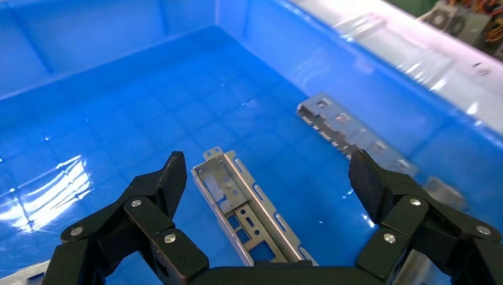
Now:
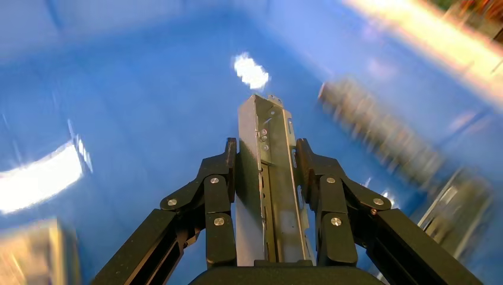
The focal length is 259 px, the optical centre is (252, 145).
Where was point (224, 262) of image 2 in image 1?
on the gripper
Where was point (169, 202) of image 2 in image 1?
on the gripper
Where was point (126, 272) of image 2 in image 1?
on the gripper
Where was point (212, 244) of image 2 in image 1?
on the gripper
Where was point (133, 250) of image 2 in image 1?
on the gripper
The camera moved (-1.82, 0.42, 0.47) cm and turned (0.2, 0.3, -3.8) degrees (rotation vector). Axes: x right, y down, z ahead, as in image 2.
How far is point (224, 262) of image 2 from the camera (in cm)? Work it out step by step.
Same point in image 1: it moves with the camera, so can't triangulate
Estimated depth ≈ 8.2 cm
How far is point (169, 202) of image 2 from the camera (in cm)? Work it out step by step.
Same point in image 1: it moves with the camera, so can't triangulate
Estimated depth ≈ 11.0 cm
